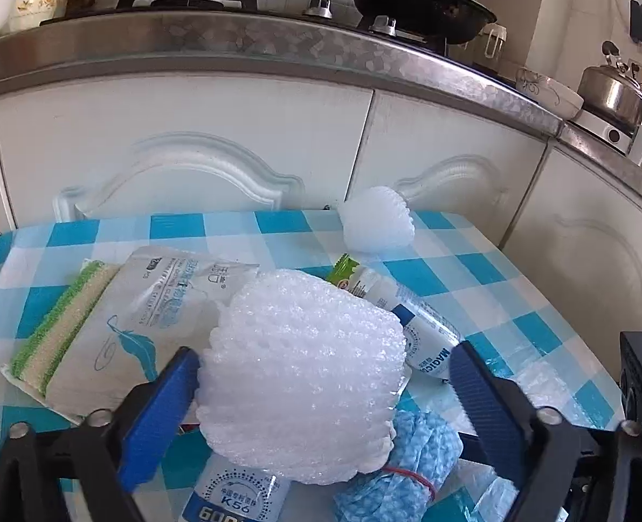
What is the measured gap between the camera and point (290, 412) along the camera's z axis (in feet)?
0.308

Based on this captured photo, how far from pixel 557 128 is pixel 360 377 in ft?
1.963

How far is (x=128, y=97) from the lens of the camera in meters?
0.236

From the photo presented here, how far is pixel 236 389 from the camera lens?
9.7 cm

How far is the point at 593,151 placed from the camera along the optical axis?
398 millimetres

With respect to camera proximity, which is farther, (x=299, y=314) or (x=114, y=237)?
(x=114, y=237)

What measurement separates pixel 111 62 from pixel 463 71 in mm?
369

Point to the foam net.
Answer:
(303,385)

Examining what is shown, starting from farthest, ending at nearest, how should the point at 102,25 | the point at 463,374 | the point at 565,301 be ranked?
the point at 565,301, the point at 102,25, the point at 463,374

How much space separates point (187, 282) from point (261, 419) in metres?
0.126

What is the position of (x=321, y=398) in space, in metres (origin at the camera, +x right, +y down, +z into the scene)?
(0.000, 0.041, 0.094)

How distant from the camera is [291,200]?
1.258 ft

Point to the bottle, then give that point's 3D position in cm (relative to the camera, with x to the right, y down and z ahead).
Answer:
(227,520), at (-3.8, 10.6, 10.1)

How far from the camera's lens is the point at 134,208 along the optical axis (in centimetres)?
30.7

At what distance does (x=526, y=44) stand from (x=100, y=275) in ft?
3.411

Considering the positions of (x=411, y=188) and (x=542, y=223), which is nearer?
(x=411, y=188)

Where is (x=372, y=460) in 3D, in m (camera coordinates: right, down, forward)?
(0.017, 0.068, 0.096)

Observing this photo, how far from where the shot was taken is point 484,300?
0.328 metres

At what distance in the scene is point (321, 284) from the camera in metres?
0.118
